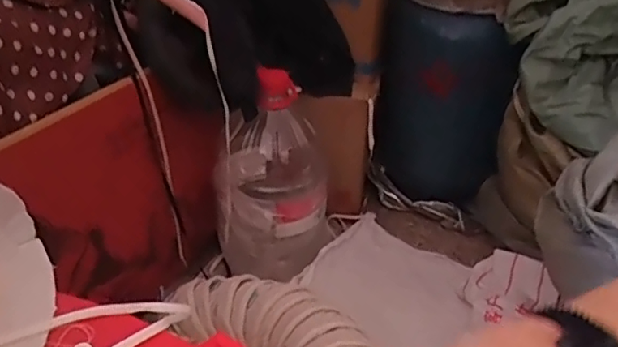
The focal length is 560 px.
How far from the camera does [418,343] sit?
106.1cm

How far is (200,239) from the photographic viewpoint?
1.177 meters

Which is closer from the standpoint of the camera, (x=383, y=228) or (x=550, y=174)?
(x=550, y=174)

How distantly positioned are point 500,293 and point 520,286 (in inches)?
1.66

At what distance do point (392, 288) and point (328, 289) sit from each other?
0.462 ft

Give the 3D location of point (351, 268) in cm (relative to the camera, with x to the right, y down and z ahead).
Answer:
(9.0, 20.1, 117.5)

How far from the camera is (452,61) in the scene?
1.202 m

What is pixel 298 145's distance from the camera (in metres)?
1.058

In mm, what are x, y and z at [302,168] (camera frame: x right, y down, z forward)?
(-13, -10, 1085)

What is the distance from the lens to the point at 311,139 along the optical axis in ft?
3.519

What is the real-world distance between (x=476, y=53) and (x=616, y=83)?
0.277m

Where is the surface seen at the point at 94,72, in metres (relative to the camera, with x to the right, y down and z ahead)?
(-0.311, -0.146, 0.805)

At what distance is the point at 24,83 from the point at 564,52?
35.81 inches

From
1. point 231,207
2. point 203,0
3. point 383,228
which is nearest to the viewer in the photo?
point 203,0

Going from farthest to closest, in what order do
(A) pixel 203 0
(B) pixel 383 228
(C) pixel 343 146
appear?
(B) pixel 383 228 > (C) pixel 343 146 > (A) pixel 203 0

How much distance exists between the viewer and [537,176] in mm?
1130

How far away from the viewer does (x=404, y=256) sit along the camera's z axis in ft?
4.166

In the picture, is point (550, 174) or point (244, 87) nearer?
point (244, 87)

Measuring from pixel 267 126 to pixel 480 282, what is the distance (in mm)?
558

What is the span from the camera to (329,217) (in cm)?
133.8

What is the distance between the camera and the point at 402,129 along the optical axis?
1.391 m

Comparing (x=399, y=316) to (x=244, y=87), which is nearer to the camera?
(x=244, y=87)

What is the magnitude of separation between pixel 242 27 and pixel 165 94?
7.57 inches
